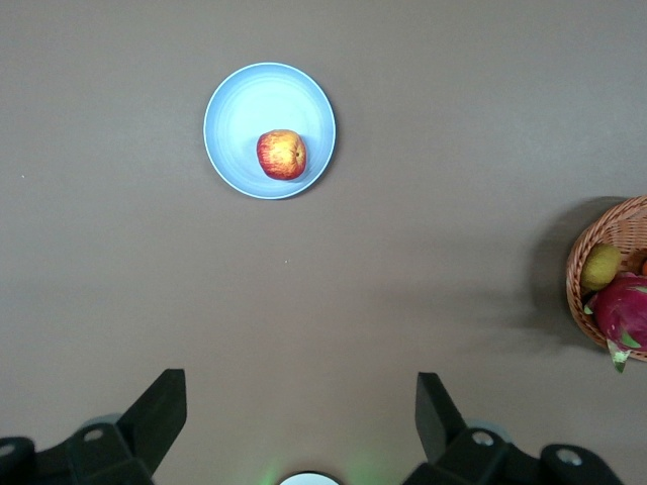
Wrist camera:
How far off is the blue plate @ (266, 96) from whoever took this picture? No need to be exact.
0.60 m

width of the blue plate @ (266, 96)? No need to be exact.
0.20 m

would the yellow-green fruit be more than 0.07 m across
Yes or no?
no

For this image, determine the depth of the yellow-green fruit. No need to be exact.
0.56 m

Estimate the physical length of the yellow-green fruit from the picture. No need to be exact.
0.07 m

